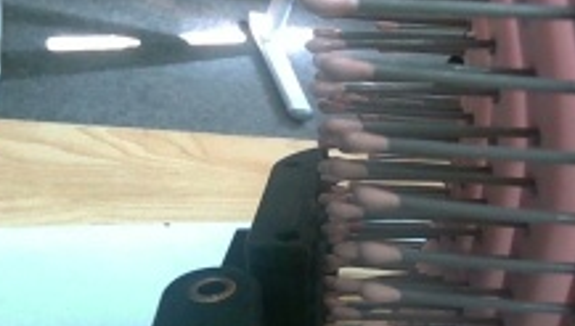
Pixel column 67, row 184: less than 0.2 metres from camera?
no
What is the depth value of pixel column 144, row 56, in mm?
1541 millimetres
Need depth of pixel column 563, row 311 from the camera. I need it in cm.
6.3 centimetres
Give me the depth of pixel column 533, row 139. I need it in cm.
6.2 centimetres
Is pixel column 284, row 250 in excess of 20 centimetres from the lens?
no
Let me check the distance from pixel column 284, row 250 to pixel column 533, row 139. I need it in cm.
3.7 centimetres
